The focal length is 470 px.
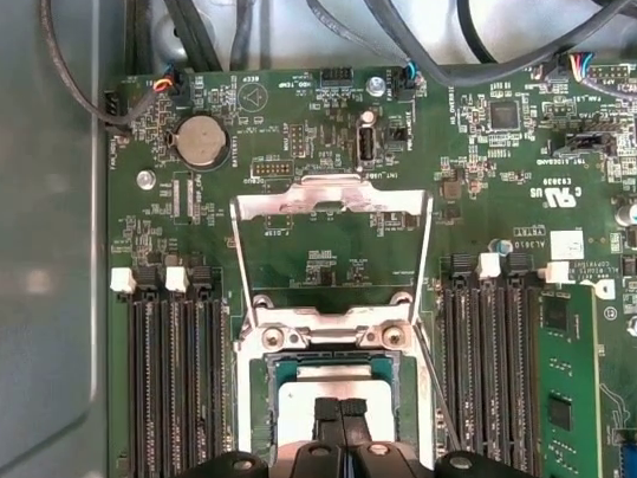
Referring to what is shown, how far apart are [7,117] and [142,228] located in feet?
0.215

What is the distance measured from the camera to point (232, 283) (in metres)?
0.187

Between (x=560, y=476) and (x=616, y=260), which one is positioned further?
(x=616, y=260)

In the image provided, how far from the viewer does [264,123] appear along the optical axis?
19.1 cm

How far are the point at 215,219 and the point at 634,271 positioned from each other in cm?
16.7

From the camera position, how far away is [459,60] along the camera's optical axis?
7.97 inches

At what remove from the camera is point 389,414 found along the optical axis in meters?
0.175

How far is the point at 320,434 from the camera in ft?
0.435

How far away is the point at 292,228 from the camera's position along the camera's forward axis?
0.188 m

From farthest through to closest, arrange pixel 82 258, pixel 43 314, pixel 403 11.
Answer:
pixel 403 11 > pixel 82 258 > pixel 43 314

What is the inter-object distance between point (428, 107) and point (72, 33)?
0.139 meters

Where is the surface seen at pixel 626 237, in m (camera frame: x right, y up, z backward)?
(0.123, 0.001, -0.187)

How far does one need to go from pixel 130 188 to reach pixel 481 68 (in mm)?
150

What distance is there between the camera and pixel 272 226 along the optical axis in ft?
0.617

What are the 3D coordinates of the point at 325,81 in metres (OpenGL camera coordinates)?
(0.003, 0.063, -0.186)

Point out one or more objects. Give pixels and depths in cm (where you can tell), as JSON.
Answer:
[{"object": "grey case wall", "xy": [20, 241], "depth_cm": 13.9}, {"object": "cpu cover", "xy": [329, 199], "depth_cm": 17.7}, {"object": "thin wire locking lever", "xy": [435, 386]}]

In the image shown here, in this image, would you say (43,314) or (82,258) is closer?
(43,314)

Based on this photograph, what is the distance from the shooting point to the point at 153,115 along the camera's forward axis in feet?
0.627
